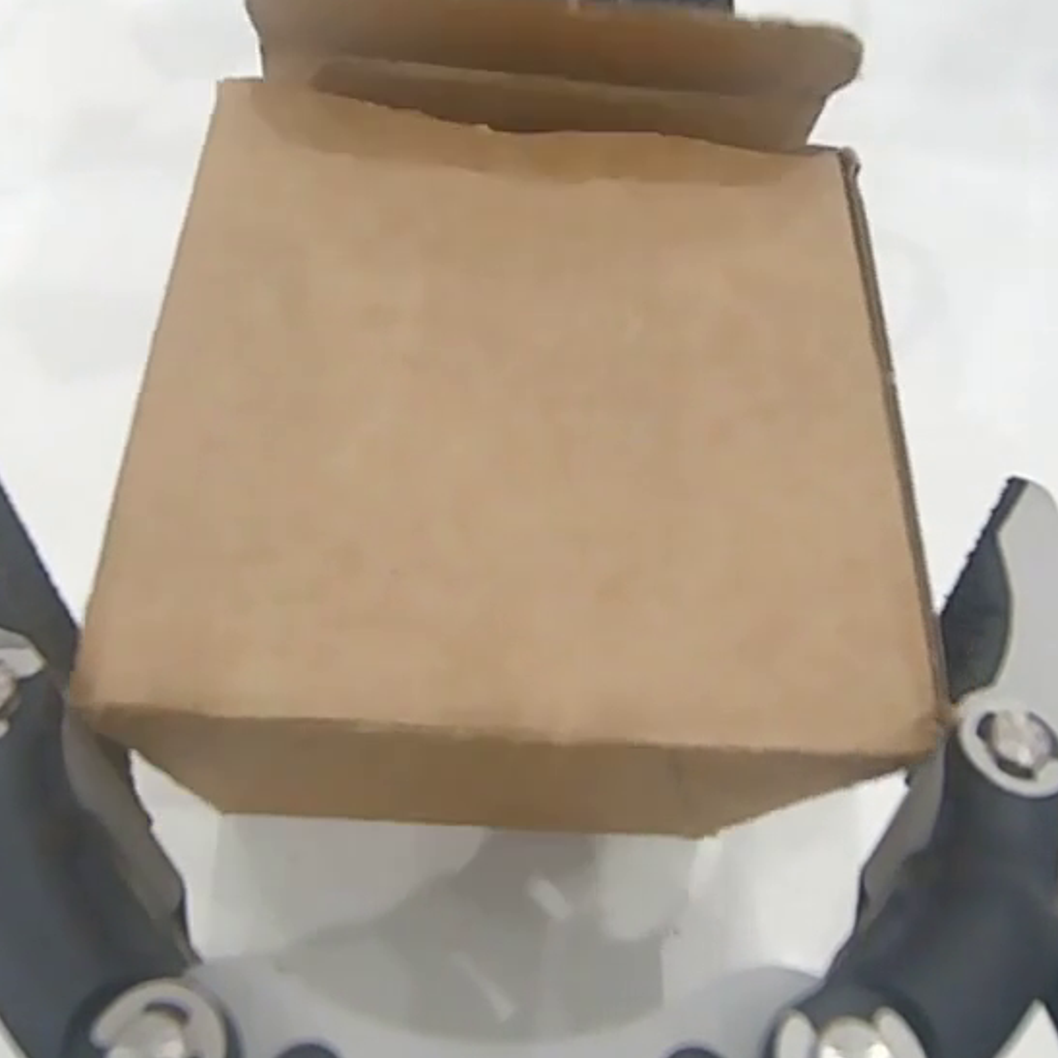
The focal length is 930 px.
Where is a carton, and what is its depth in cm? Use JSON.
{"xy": [507, 449], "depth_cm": 9.3}
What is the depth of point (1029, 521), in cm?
10.5
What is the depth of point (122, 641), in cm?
8.0
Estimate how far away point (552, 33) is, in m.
0.105
